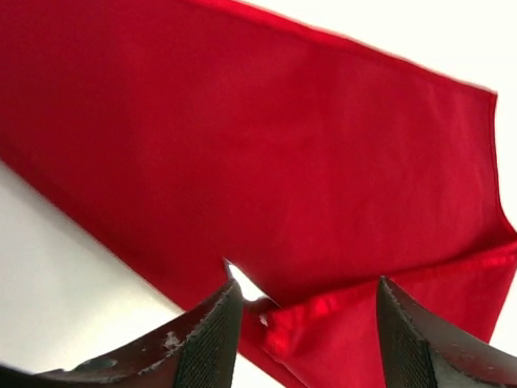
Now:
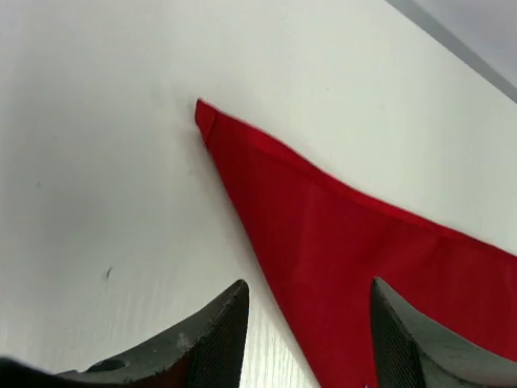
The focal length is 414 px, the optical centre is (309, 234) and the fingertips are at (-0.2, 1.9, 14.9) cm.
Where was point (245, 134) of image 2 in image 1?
out of view
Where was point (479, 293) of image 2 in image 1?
[392, 121]
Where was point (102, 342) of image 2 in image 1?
out of view
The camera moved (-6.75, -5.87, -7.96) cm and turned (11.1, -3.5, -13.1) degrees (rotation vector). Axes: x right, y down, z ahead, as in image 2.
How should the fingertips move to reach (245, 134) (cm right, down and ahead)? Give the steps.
Same point in image 1: out of view, so can't triangulate
Depth: about 20.8 cm
Right of the camera = (x - centre x) * depth / focal length = (245 - 309) * 20.8 / 414 = -3.2 cm
Down from the camera = (y - centre y) * depth / focal length = (134 - 234) * 20.8 / 414 = -5.0 cm
From the fingertips = (right, down, depth) - fingertips = (-3.2, -5.0, 20.8) - (-0.2, 1.9, 14.9) = (-3.0, -6.9, 5.9) cm
Would closing now pinch that exact spot? no
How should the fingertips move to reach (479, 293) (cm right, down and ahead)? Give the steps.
Same point in image 1: (392, 121)
Lens distortion: small
Corrected for the turn = (392, 121) rotated by (-11.1, 3.5, 13.1) degrees = (430, 226)
Shift in y = 226 - 293 = -67 px
Pixels from centre = 226 - 234 = -8 px
Depth = (focal length * move down - pixels from centre * move ahead) / shift = (414 * (-5.87) - (-8) * (-7.96)) / (-67) = (-2430.18 - 63.68) / (-67) = -2493.86 / (-67) = 37.2 cm
Right of the camera: about 15.4 cm
Down from the camera: about 5.4 cm
From the fingertips = (right, down, depth) - fingertips = (15.4, 5.4, 37.2) - (-0.2, 1.9, 14.9) = (15.6, 3.5, 22.3) cm
Would closing now pinch that exact spot? no
